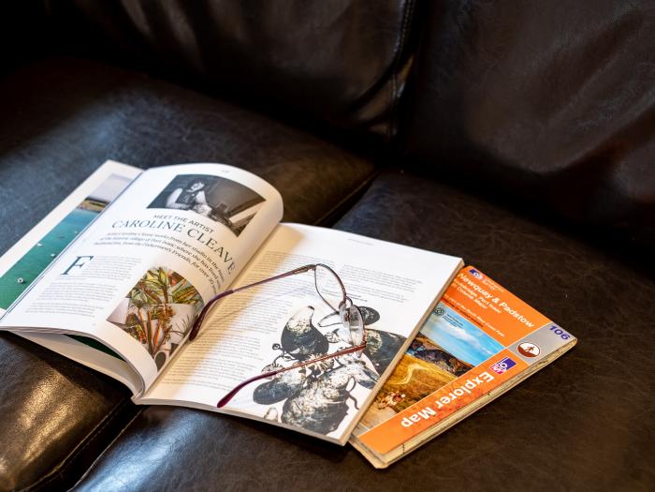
**Question:** Please estimate the real-world length of the eyeglasses, taking its longest visible dimension. (in inches) Reply in plain English.
**Answer:** I'd say 6.2 inches.

**Question:** Roughly how far is the magazine page at pixel (308, 331) from the glasses lens at pixel (329, 287) in the actual scene in inches? Reply in plain English.
**Answer:** Roughly 2.4 inches.

**Question:** Judging by the image, how wide do you think the magazine page at pixel (308, 331) is in inches? Reply in plain English.
**Answer:** About 7.2 inches across.

**Question:** Tell me the distance from the viewpoint to the magazine page at pixel (308, 331). (in inches) Reply in plain English.
**Answer:** It's about 38.3 inches away.

